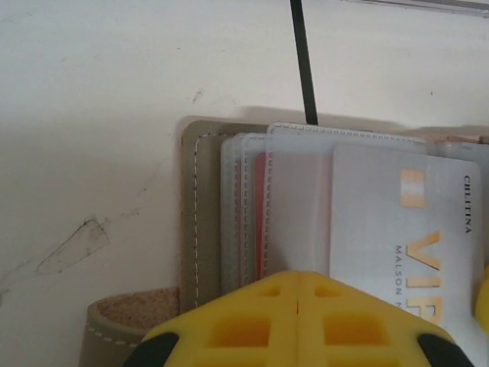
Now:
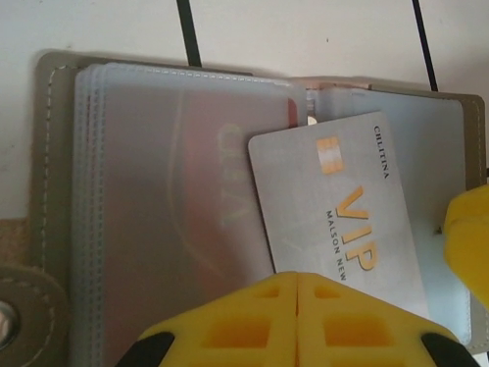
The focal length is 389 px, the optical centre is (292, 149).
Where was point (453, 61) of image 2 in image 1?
out of view
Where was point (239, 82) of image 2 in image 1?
[359, 137]
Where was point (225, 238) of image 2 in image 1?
hidden
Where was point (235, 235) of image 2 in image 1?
hidden
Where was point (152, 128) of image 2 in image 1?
[280, 181]
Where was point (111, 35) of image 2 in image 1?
[238, 84]
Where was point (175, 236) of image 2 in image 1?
hidden
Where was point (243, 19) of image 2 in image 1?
[356, 70]
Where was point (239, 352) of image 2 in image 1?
on the gripper
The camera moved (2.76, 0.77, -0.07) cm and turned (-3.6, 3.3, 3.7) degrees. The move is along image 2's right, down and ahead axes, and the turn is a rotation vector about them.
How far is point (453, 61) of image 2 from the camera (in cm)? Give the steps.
Same point in image 1: out of view, so can't triangulate
Depth ≈ 17.1 cm
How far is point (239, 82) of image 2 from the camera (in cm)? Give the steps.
Same point in image 1: (359, 137)
Lens distortion: small
Without the rotation = (359, 137) rotated by (3.6, -3.3, -3.7) degrees = (335, 109)
Parallax in x = 335 - 239 = 96 px
Pixels from centre = 335 - 292 = 43 px
Depth = (focal length × move right - pixels from centre × move ahead) / parallax = (389 × 2.76 - 43 × (-0.07)) / 96 = (1073.64 - (-3.01)) / 96 = 1076.65 / 96 = 11.2 cm
